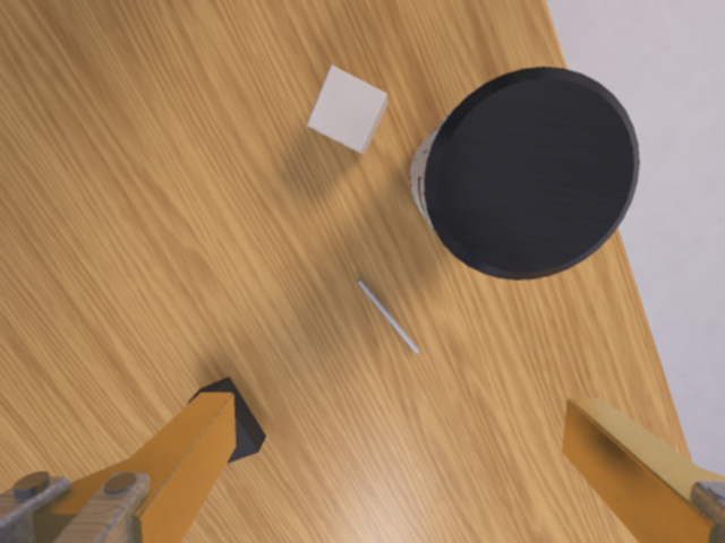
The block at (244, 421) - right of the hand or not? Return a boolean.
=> false
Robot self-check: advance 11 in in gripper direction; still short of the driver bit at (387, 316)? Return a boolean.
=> false
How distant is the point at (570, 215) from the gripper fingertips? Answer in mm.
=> approximately 82 mm
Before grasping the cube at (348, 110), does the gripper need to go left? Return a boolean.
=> true
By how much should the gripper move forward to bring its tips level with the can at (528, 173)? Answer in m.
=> approximately 0.022 m
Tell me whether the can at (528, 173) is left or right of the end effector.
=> right
